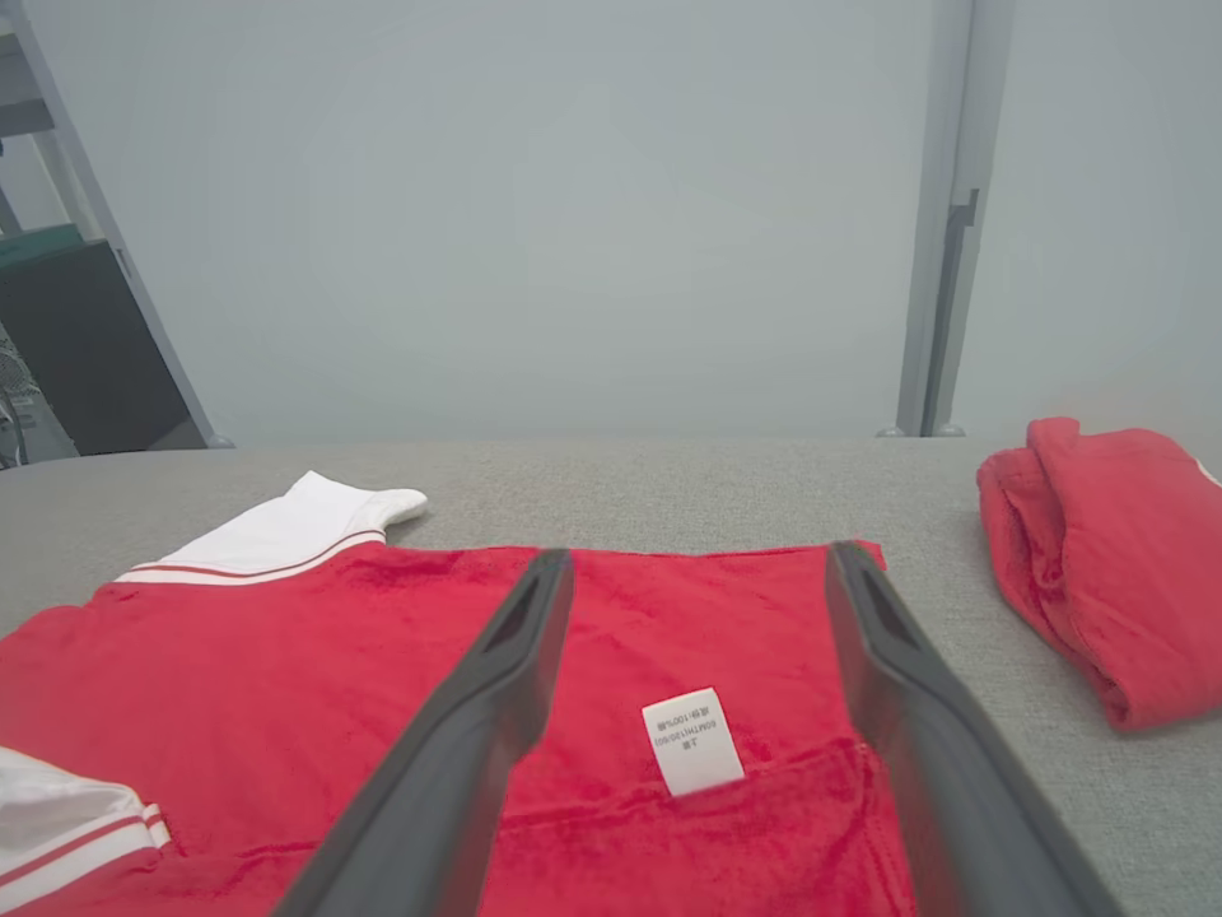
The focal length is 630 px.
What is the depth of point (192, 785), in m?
0.23
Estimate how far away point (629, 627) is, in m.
0.29
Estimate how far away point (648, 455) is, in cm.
46.5
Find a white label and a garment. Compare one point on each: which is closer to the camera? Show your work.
White label: at (688, 730), depth ≈ 20.2 cm
Garment: at (224, 689), depth ≈ 26.7 cm
Comparison: 20.2 < 26.7
Closer: white label
